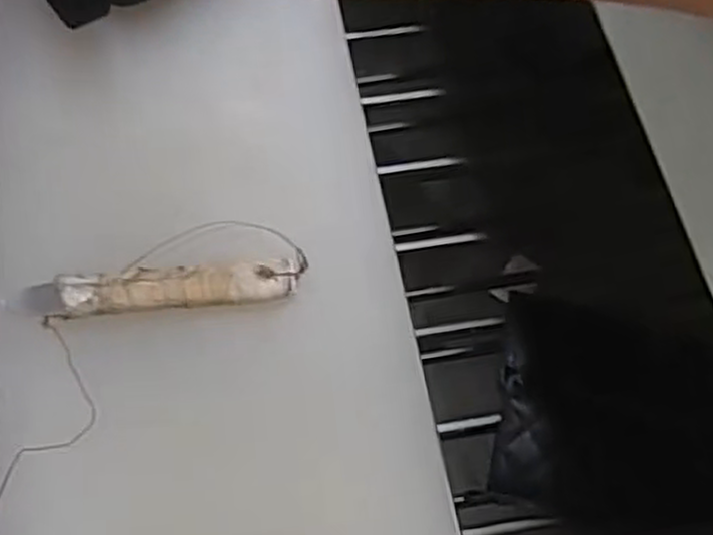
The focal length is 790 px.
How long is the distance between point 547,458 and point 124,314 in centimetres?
26.5

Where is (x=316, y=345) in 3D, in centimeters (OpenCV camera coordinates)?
(-2.4, 4.7, 48.3)

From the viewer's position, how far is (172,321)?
468 millimetres

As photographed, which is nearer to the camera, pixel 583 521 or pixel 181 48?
pixel 583 521

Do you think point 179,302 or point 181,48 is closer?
point 179,302

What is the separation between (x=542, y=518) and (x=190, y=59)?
1.213ft

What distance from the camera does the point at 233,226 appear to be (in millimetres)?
482

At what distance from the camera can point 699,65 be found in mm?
188

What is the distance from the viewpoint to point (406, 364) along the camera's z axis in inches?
19.00

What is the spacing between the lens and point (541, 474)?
479 mm

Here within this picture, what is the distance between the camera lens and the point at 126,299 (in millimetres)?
455

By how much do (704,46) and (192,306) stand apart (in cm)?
33.7

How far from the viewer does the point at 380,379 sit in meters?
0.482

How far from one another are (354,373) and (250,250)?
3.83 inches

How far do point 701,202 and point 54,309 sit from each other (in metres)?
0.362

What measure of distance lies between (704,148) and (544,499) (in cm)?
32.0

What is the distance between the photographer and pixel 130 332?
0.462 metres

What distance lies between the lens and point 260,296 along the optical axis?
466 millimetres

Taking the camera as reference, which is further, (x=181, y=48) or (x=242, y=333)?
(x=181, y=48)

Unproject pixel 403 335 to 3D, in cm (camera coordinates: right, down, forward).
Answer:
(2.8, 4.1, 48.1)

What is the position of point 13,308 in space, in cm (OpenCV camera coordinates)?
(-19.9, 2.4, 45.2)
